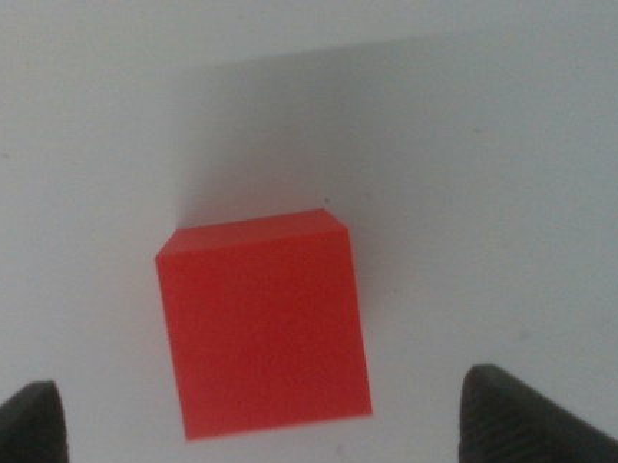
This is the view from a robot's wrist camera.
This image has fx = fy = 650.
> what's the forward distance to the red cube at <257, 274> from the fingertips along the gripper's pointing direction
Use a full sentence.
Moving straight along its axis, the tool tip reaches the level of the red cube at <257, 274> after 4.8 centimetres.
